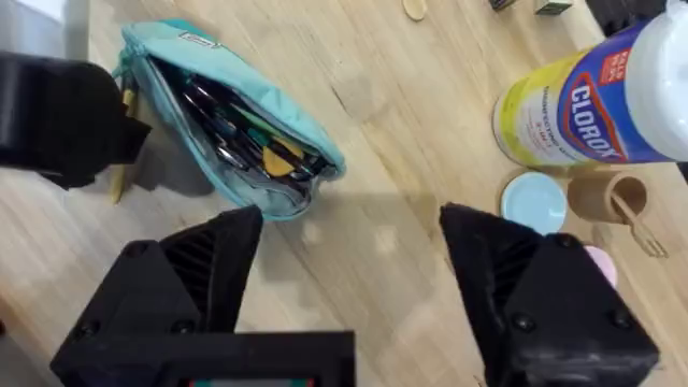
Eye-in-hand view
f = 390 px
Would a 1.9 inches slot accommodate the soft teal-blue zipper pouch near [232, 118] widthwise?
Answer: Nope.
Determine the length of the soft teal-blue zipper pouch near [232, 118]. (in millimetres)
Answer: 218 millimetres.
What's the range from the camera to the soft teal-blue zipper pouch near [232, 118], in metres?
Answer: 0.380 metres.
